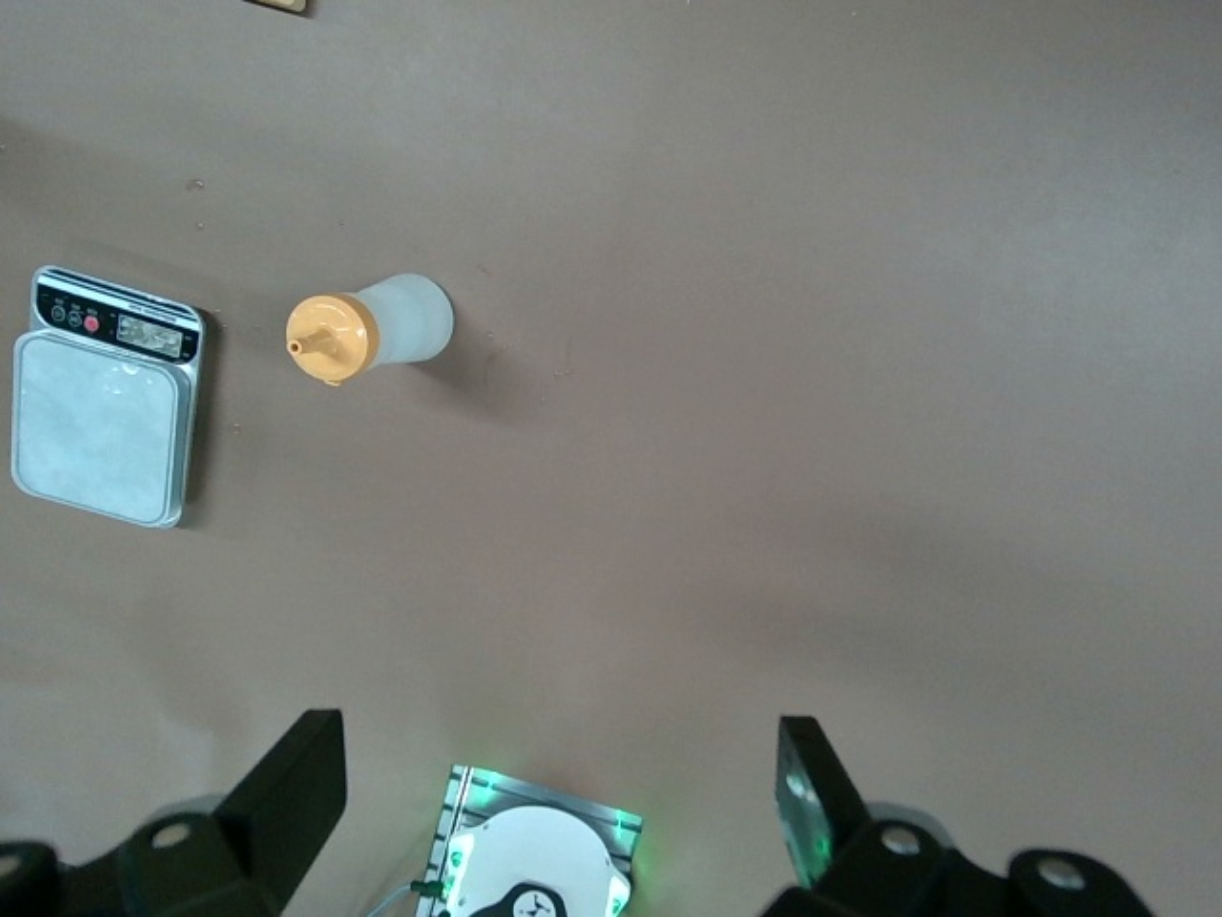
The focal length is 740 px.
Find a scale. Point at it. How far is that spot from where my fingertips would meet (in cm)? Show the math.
Where the fingertips would meet: at (567, 731), depth ≈ 16.4 cm
Scale: at (107, 354), depth ≈ 60.8 cm
Forward = object depth - fingertip depth = 60.8 - 16.4 = 44.4 cm
Right of the fingertips ≈ -41.1 cm
Down from the fingertips ≈ -14.9 cm
Straight-line distance = sqrt(forward^2 + right^2 + down^2) = sqrt(44.4^2 + (-41.1)^2 + (-14.9)^2) = 62.3 cm
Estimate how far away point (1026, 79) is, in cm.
52.7
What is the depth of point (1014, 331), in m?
0.573
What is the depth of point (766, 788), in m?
0.704
